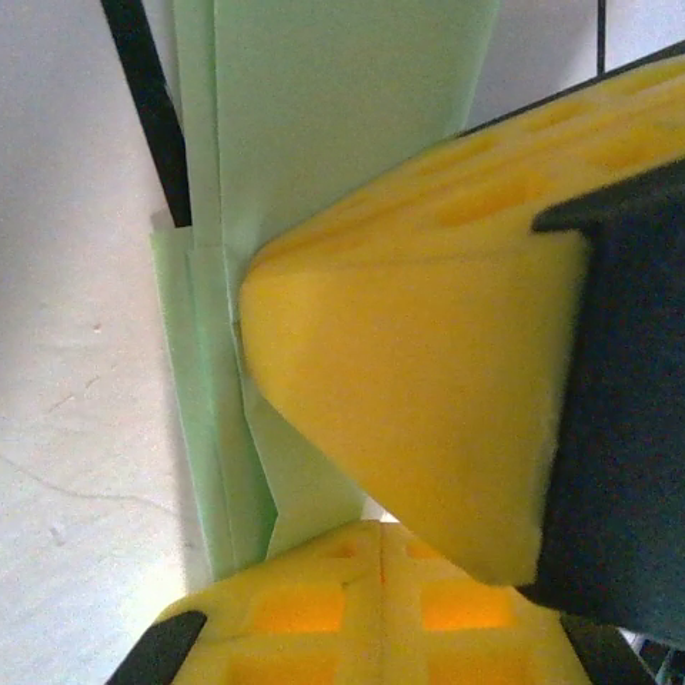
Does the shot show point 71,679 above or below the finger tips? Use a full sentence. In the shot, point 71,679 is below the finger tips.
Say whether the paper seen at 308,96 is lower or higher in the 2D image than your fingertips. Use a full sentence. The paper seen at 308,96 is higher in the 2D image.
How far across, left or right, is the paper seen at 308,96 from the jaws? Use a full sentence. Laterally, the paper seen at 308,96 lies away from the gripper tips by 0.8 cm left.
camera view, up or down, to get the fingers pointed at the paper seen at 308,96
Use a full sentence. In this camera frame, the fingers aim at the paper seen at 308,96 once they move up.
